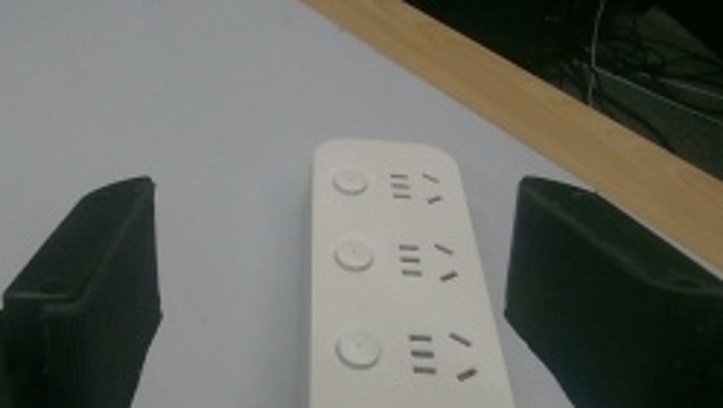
Q1. For this image, determine the depth of the power strip at column 406, row 345. Give it in centimetres. Number only.
A1. 22.4

Q2. Check: pixel column 602, row 391 nearer than 4 centimeters to camera? Yes or no?
A2. No

Q3. What's the range from the camera to pixel column 695, row 278? Give it in centimetres. Number only.
A3. 7.7

Q4. What's the front-to-back distance from pixel column 680, row 365 to pixel column 185, row 292, relative to the camera? Give it in centimetres. Number only.
A4. 18.6

Q5. checking depth order, pixel column 680, row 187 or pixel column 357, row 173 nearer the camera?
A5. pixel column 357, row 173

Q6. Is the camera more than 67 centimeters away from pixel column 21, row 80? Yes or no?
A6. No

Q7. Q: distance between pixel column 602, row 391 and the power strip at column 406, row 345? Give it in centimetres. Number only.
A7. 14.2

